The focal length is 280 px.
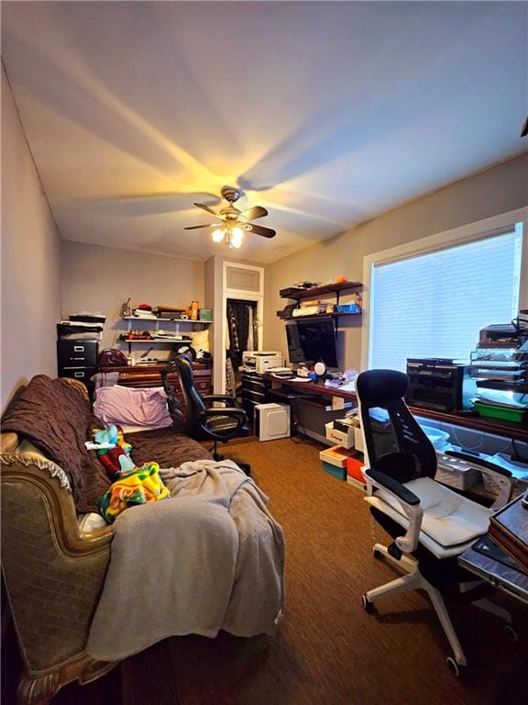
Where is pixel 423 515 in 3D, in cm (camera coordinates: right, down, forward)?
(76, 78, 132)

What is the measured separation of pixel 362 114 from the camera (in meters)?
1.60

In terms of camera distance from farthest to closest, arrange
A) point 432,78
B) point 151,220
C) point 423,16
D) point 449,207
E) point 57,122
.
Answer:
point 151,220, point 449,207, point 57,122, point 432,78, point 423,16

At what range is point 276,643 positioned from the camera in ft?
4.05

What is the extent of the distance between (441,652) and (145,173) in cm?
335

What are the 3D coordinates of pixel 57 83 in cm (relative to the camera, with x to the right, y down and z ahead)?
(-106, -138, 141)

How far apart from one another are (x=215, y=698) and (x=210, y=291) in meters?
4.10

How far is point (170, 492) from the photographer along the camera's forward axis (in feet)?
4.67

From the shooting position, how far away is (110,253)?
4.01 meters

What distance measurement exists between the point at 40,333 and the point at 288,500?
98.1 inches

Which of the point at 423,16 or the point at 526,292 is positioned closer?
the point at 423,16

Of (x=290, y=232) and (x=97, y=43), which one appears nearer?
(x=97, y=43)

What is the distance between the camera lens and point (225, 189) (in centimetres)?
238

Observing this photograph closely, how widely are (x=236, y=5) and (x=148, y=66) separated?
51cm

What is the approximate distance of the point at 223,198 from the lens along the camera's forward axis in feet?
8.41

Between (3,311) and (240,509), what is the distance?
1.44 m

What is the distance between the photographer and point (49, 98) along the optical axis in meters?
1.50

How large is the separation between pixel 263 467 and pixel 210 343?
2259 millimetres

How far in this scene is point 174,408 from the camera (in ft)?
8.87

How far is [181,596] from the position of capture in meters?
1.07

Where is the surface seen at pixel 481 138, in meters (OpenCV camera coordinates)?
(1.40, -1.38, 1.78)

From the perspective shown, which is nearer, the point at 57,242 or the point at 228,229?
the point at 228,229

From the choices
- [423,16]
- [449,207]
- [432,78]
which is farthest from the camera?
[449,207]
